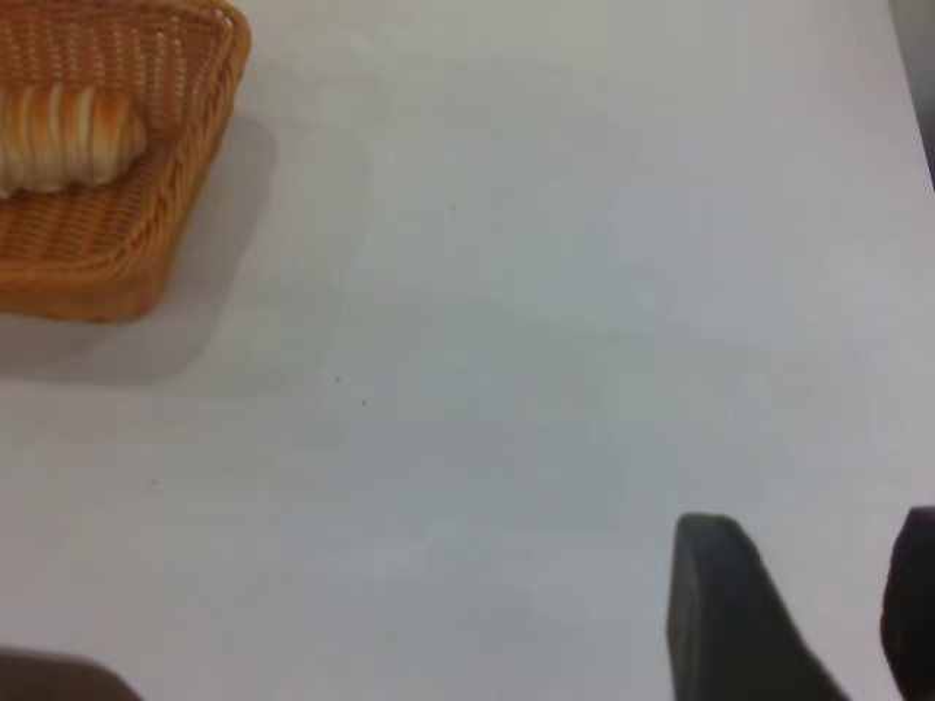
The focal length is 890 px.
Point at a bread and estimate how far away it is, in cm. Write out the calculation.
Pixel: (66, 136)
Edge pixels: (71, 89), (74, 182)
Size in the image = √((74 - 71)² + (182 - 89)²) = 93 px
Actual size ≈ 5.1 cm
Depth = focal length × actual size / size in the image = 890 × 5.1 / 93 = 48.8 cm
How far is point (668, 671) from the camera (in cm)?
40.8
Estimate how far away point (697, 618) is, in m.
0.106
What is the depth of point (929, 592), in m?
0.118
